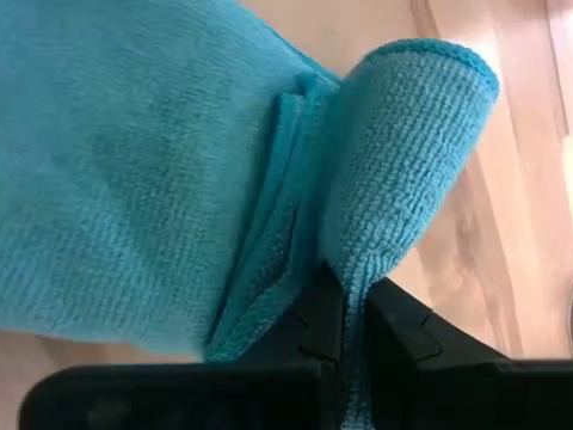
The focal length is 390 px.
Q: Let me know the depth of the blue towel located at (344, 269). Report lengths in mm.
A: 88 mm
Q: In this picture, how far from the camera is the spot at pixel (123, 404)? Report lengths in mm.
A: 36 mm
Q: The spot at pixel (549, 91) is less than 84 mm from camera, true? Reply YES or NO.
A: NO
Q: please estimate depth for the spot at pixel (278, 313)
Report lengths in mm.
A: 98 mm
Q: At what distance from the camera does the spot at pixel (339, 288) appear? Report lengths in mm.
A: 86 mm
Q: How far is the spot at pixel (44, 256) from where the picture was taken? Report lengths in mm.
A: 93 mm
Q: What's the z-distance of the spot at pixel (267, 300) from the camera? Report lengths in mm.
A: 100 mm
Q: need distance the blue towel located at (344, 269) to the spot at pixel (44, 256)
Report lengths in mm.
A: 69 mm
